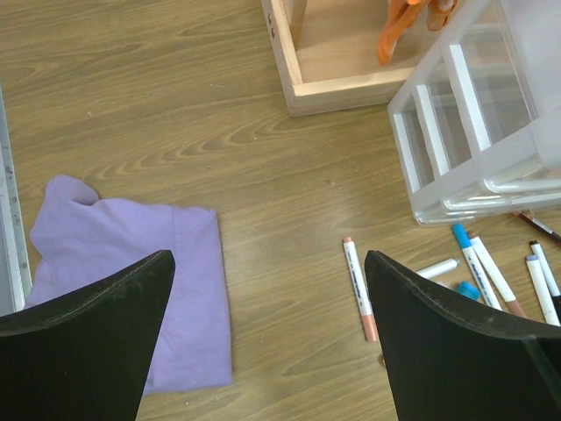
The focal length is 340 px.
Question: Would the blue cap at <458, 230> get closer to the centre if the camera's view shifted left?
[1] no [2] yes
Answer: 1

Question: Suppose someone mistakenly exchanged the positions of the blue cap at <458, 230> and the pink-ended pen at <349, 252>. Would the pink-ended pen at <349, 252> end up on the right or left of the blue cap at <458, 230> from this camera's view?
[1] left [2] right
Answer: 2

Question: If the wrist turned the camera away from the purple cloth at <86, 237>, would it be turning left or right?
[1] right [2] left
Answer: 1

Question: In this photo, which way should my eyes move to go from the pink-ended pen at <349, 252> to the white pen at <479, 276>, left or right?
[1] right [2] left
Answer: 1

